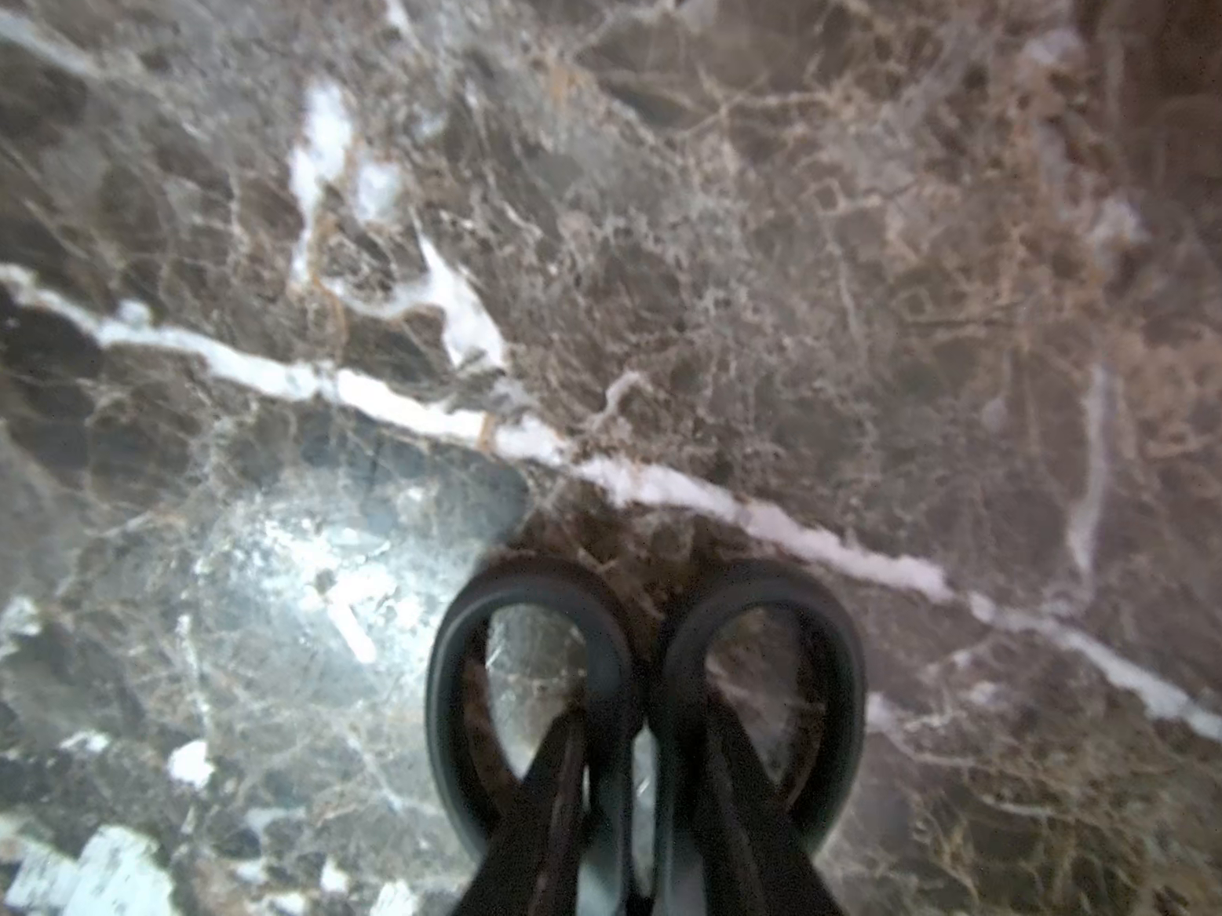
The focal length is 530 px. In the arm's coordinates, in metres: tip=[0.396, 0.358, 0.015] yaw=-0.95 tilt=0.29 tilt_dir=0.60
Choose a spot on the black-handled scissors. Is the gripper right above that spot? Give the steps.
Black-handled scissors: pixel (734, 845)
Going straight down, the gripper lands at: (658, 752)
Gap right in the image ≈ 0.008 m
Gap up in the image ≈ 0.006 m (as if seen from straight overhead; perspective puts the point's pixel below the landing spot)
Image right, in the arm's axes = (cos(yaw), sin(yaw)) = (cos(-0.95), sin(-0.95)) = (0.582, -0.813)
Image up, in the arm's axes = (-sin(yaw), cos(yaw)) = (0.813, 0.582)
Move = gap right · image right + gap up · image up = 0.008 · (0.582, -0.813) + 0.006 · (0.813, 0.582) = (0.010, -0.003) m
Target = tip + move = (0.396, 0.358) + (0.010, -0.003) = (0.406, 0.355) m
Distance to move = √(0.010² + (-0.003)²) = 0.010 m
Lined up (within 0.02 m)? 0.010 < 0.02, so yes
